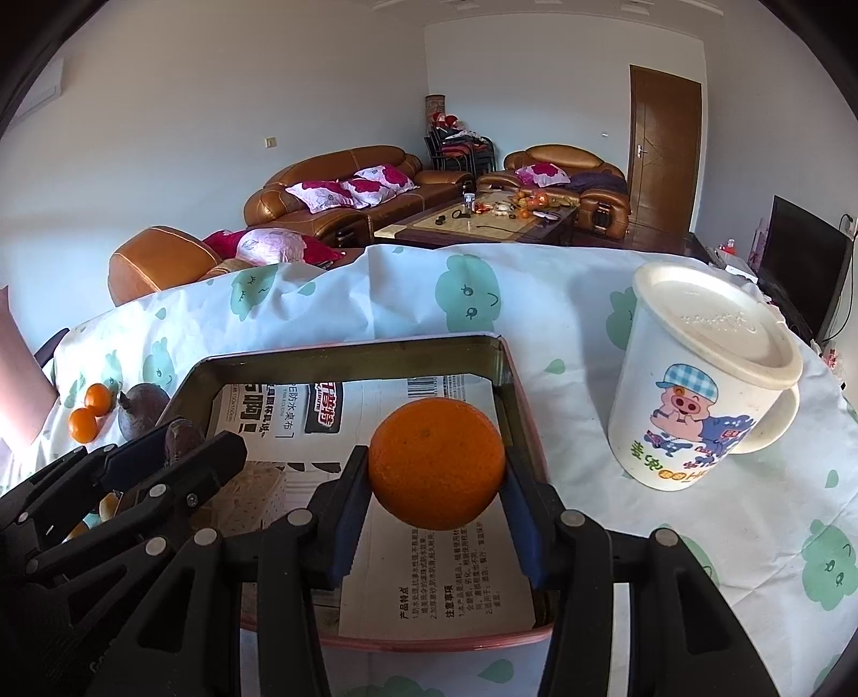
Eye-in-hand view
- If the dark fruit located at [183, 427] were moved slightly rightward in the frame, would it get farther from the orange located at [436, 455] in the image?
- No
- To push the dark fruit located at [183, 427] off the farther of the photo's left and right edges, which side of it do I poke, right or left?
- Left
